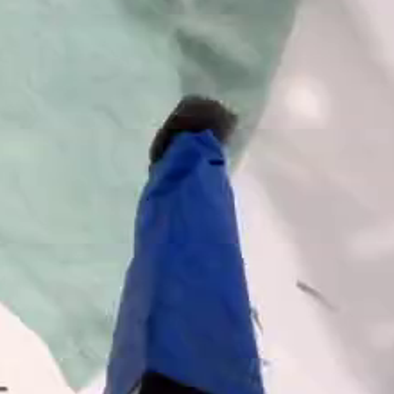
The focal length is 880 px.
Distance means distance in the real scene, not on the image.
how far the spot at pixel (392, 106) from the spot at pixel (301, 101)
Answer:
around 25 mm
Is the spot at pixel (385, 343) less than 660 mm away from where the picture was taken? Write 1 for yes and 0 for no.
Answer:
1
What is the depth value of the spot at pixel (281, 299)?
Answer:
around 284 mm
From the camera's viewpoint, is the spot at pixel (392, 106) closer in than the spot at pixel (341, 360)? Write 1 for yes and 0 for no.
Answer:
1
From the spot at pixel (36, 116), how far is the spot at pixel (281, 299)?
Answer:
around 99 mm
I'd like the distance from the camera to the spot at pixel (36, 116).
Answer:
around 280 mm
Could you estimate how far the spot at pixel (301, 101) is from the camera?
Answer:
around 252 mm
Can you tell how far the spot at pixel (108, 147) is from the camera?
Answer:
around 278 mm
